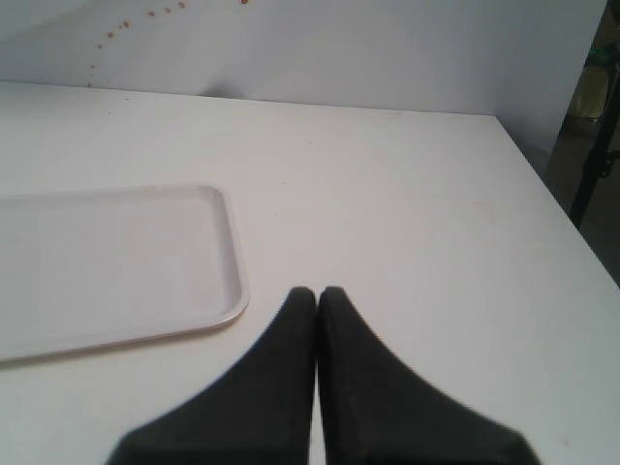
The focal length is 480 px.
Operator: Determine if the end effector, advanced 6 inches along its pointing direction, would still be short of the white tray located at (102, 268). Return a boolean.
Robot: true
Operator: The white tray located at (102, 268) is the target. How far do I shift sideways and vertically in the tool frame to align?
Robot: 6.4 inches left and 4.0 inches down
